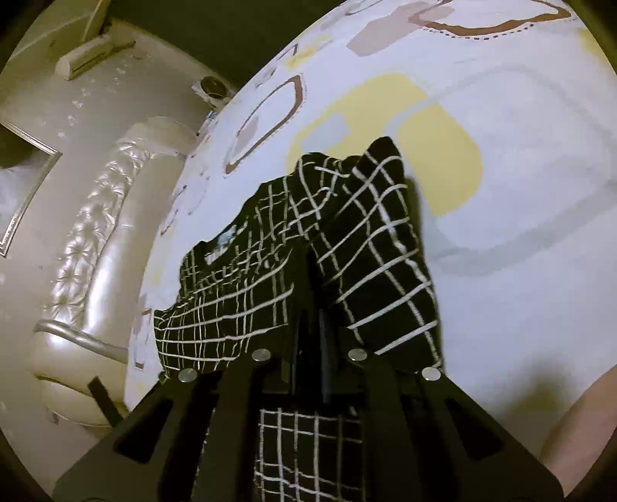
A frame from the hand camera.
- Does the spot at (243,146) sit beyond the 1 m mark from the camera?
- Nope.
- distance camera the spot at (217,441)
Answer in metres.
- ~0.040 m.
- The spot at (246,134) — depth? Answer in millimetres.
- ~486 mm.
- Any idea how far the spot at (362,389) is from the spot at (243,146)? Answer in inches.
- ~19.2 in.
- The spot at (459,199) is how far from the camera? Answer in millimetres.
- ~112 mm.
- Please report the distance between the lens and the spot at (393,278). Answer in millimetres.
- ~108 mm.
